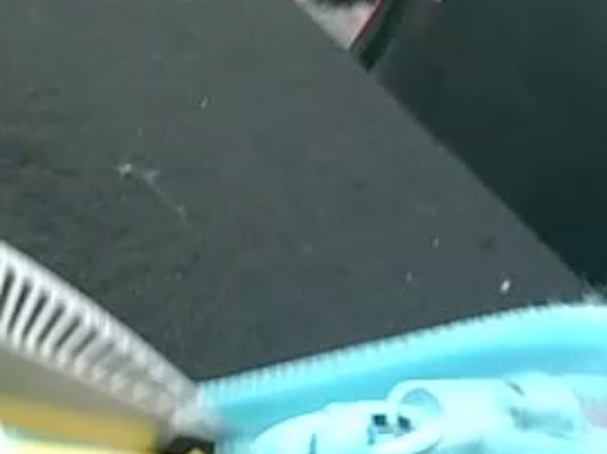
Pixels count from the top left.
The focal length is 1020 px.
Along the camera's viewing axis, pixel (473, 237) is 510 mm out.
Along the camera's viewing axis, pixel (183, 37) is 553 mm out.
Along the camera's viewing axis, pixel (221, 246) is 440 mm out.
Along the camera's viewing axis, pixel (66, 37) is 518 mm out.
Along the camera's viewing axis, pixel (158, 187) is 456 mm out.
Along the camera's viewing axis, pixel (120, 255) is 417 mm out.
